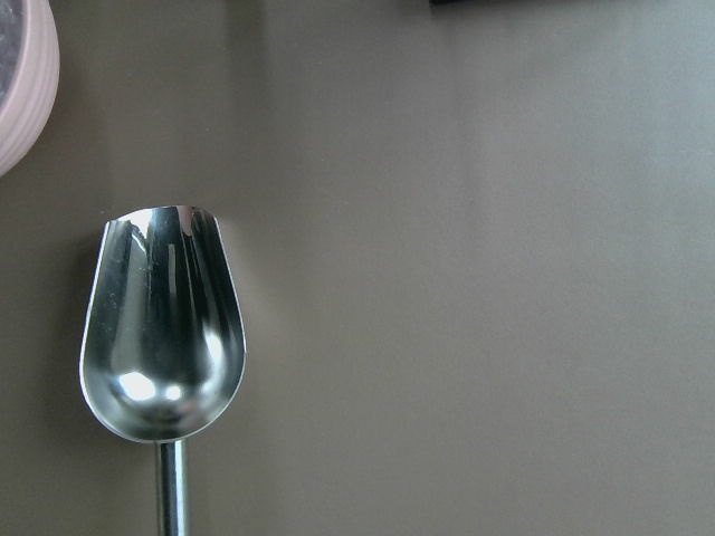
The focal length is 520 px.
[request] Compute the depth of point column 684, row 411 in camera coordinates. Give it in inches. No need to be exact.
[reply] That's 15 in.
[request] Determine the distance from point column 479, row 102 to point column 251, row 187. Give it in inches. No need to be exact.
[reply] They're about 7 in apart.
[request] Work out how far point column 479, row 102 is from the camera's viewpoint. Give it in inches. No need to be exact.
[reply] The camera is 15 in from point column 479, row 102.
